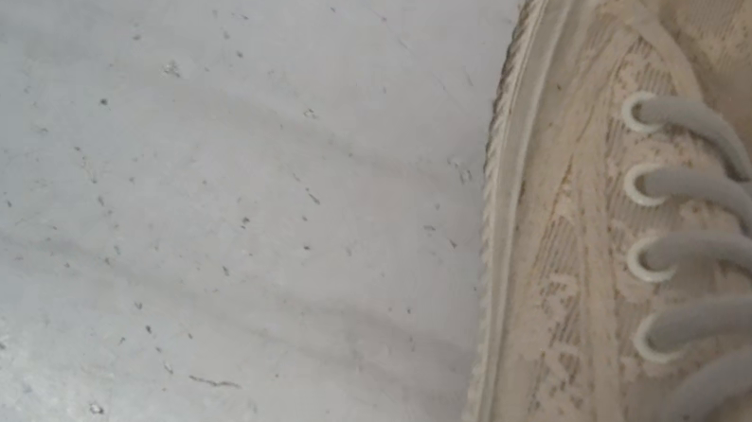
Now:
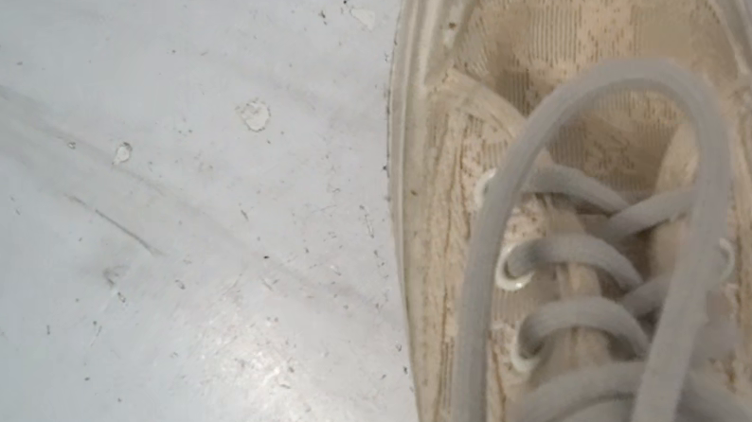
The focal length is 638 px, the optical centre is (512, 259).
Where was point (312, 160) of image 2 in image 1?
[6, 96]
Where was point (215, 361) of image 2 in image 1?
out of view
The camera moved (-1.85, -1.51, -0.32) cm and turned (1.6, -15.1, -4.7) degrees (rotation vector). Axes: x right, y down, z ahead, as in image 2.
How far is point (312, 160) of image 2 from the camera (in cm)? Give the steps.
Same point in image 1: (6, 96)
Lens distortion: small, but non-square pixels can throw off triangulation
Depth: about 20.2 cm
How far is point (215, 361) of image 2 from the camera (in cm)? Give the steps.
Same point in image 1: out of view, so can't triangulate
Depth: about 20.3 cm
